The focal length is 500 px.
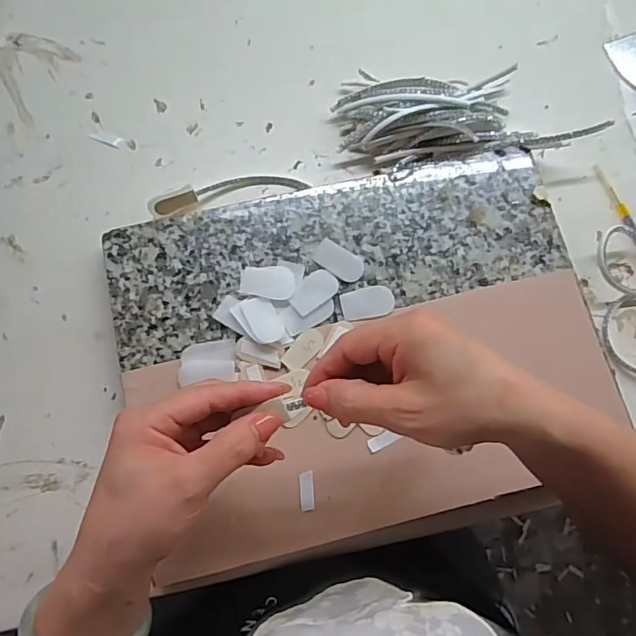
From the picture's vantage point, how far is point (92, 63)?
1.616 ft

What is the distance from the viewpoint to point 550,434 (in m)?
0.249

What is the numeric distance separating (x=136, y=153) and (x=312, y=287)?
0.217m

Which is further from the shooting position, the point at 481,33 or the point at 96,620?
the point at 481,33

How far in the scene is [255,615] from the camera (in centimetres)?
35.9

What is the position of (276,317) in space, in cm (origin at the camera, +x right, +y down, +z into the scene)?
(-3.2, -0.1, 39.7)

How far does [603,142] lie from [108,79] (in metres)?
0.477

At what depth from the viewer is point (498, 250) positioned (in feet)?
1.388

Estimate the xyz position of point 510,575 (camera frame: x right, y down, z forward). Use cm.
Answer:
(40.2, 54.0, 105.0)

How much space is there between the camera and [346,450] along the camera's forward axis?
0.381 meters

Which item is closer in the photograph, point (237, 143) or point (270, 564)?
point (270, 564)

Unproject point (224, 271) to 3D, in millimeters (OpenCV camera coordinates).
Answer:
(-77, -38, 415)

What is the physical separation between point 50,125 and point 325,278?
11.87 inches

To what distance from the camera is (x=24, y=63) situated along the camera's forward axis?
0.490m

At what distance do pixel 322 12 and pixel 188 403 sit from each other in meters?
0.430

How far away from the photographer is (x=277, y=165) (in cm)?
46.6

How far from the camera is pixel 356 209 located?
1.409ft

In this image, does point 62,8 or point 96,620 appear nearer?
point 96,620

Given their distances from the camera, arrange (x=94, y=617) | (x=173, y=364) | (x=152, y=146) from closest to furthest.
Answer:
(x=94, y=617)
(x=173, y=364)
(x=152, y=146)

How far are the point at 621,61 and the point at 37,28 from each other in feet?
1.891

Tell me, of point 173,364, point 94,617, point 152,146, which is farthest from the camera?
point 152,146

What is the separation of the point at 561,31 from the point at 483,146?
0.573ft

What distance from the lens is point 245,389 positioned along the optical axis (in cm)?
28.4
